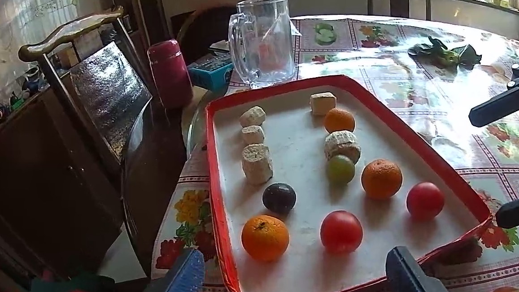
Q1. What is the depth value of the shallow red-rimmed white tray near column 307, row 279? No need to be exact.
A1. Roughly 189 mm.

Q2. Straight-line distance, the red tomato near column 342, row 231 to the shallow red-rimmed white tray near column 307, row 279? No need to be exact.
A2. Roughly 44 mm.

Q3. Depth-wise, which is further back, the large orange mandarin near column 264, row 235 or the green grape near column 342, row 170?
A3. The green grape.

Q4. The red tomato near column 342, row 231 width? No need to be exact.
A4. I'd say 30 mm.

